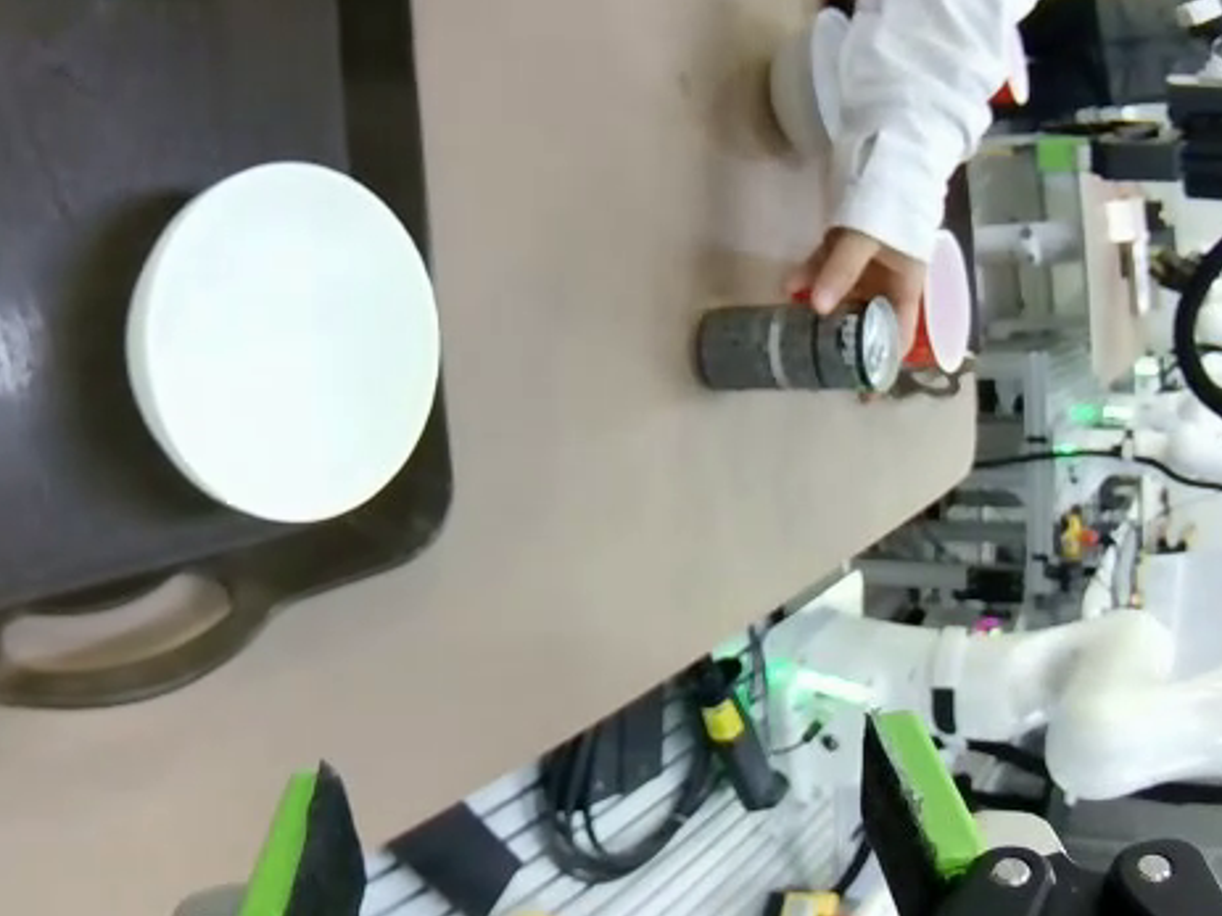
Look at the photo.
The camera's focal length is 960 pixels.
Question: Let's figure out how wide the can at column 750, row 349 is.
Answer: My estimate is 2 inches.

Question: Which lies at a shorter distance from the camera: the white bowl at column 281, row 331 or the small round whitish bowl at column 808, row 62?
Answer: The white bowl is closest.

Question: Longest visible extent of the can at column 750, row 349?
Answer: My estimate is 5 inches.

